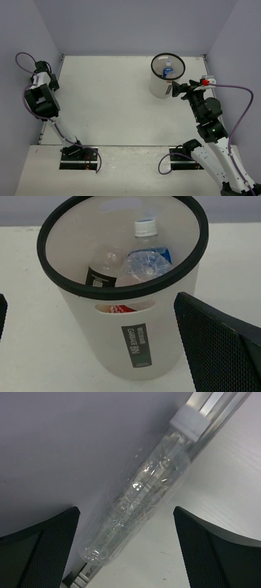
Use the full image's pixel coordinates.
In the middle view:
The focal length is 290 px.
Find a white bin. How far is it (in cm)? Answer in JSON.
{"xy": [134, 330], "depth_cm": 32.3}
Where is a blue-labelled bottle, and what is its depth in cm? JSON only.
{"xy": [147, 241], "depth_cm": 41.2}
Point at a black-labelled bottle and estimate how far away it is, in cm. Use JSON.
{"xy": [105, 270], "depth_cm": 42.1}
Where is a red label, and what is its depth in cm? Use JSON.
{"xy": [117, 309], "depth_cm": 29.6}
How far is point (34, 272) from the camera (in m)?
0.667
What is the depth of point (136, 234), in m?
0.412
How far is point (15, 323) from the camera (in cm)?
57.5
